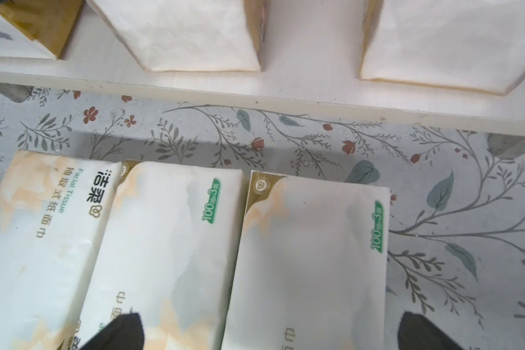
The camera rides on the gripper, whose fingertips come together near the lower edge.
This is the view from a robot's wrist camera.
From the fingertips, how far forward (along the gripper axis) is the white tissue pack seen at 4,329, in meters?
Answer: 0.046 meters
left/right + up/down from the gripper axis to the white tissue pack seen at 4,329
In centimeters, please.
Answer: 16.0 centimeters left and 6.4 centimeters down
